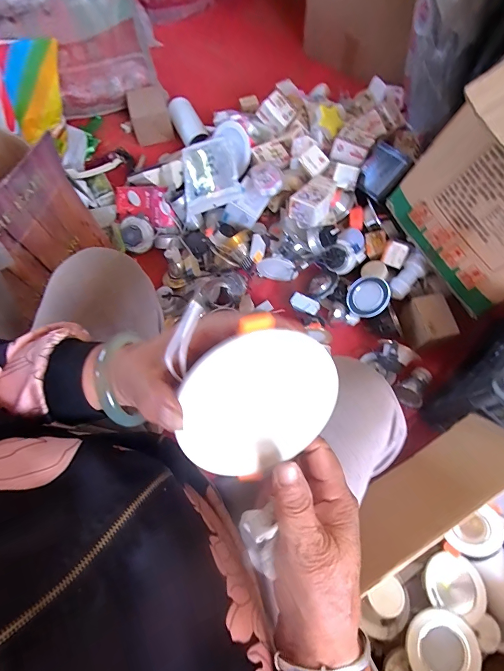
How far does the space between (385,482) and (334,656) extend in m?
0.43

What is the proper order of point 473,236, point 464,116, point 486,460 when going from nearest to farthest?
1. point 486,460
2. point 464,116
3. point 473,236

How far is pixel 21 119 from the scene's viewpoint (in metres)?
1.07

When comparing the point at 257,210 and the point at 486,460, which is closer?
the point at 486,460

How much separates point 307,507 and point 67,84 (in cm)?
134.7

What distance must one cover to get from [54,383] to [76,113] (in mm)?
1221

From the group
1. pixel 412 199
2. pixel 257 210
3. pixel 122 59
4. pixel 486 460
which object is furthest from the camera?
pixel 122 59

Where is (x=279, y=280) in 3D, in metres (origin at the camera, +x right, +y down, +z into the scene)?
(0.069, -0.140, 0.916)

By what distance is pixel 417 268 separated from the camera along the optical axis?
0.83m

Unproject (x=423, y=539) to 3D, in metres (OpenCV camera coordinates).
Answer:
(0.237, 0.282, 0.494)

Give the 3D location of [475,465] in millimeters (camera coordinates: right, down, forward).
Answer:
(341, 198, 547)

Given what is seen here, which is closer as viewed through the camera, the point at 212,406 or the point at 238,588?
the point at 212,406

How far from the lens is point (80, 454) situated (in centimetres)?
25.2

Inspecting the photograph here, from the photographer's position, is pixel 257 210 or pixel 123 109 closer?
pixel 257 210

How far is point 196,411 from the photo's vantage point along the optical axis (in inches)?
8.04

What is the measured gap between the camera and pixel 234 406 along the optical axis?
0.22 metres

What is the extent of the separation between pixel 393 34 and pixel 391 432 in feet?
3.88

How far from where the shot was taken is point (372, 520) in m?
0.55

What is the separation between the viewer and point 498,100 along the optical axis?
484 mm

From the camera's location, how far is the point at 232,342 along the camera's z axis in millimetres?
189

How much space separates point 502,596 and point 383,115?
1095mm

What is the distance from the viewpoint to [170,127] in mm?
1086

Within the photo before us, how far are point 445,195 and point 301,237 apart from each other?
1.011 feet
